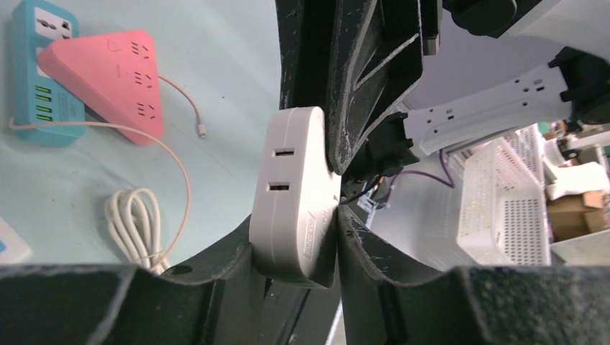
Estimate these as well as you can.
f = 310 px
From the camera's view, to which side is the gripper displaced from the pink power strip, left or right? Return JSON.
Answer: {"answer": "right"}
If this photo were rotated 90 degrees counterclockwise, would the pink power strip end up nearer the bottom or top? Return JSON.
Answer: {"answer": "bottom"}
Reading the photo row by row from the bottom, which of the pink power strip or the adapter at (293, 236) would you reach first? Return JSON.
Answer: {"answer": "the adapter"}
